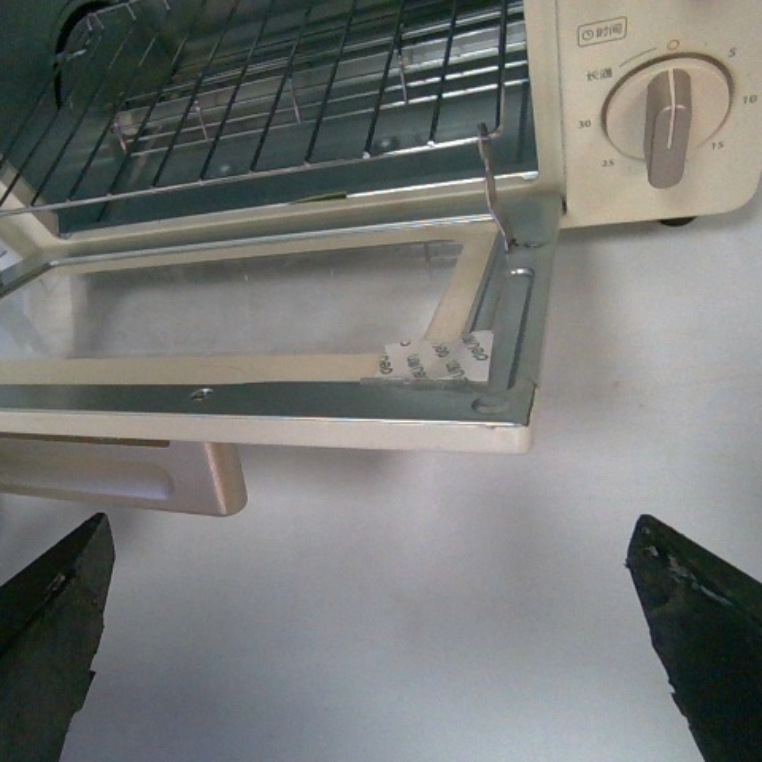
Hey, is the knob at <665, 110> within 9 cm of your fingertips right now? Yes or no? no
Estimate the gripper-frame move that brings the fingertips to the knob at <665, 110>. 9.8 cm right, 4.8 cm up and 12.6 cm forward
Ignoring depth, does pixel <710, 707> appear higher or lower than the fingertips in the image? lower
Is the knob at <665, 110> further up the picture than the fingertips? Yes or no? yes
